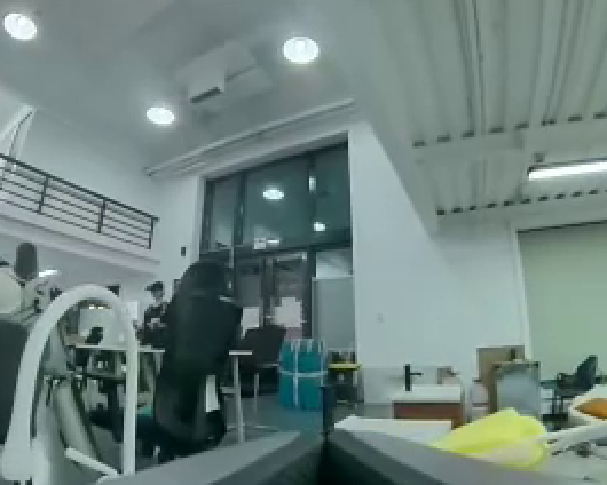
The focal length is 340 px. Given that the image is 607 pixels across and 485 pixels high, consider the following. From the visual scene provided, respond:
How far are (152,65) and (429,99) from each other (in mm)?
4191

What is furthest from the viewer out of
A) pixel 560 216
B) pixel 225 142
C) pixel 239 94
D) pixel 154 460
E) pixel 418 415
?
pixel 225 142

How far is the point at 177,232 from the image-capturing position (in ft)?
21.749

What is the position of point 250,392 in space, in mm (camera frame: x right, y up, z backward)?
(-445, -1235, -2676)

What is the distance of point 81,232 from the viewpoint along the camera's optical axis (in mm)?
5289

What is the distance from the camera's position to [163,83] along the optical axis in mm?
5078

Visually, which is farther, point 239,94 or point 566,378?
point 239,94

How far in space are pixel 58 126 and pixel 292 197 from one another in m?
4.260

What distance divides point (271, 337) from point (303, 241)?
2.847m

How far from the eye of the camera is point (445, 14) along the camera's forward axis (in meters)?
1.792

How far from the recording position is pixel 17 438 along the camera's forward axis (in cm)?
20.0

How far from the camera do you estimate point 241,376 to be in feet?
8.739

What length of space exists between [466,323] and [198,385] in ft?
12.765

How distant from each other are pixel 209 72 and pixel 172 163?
7.511 feet

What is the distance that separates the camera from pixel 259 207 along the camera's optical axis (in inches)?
255.51

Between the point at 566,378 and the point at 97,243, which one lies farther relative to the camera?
the point at 97,243

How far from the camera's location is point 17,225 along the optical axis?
438.4 cm

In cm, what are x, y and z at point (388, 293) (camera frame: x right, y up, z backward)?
(119.7, -72.4, -473.8)

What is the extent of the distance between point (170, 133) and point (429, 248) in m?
5.085

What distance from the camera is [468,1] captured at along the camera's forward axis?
1.674 metres

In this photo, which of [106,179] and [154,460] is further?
[106,179]

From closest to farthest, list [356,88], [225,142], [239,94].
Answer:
[356,88], [239,94], [225,142]

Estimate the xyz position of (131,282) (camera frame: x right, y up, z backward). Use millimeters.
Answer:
(-3351, -749, -6341)
